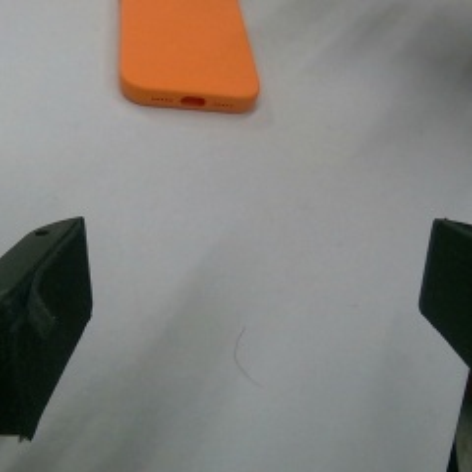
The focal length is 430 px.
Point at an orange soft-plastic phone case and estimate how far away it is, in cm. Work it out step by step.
Position in the image: (187, 67)
Edge pixels: (120, 56), (250, 56)
Size in the image = 250 - 120 = 130 px
Actual size: about 7.4 cm
Distance from the camera = focal length * actual size / size in the image = 430 * 7.4 / 130 = 24.5 cm
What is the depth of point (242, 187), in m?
0.204
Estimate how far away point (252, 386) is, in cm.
15.3
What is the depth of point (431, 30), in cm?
33.2
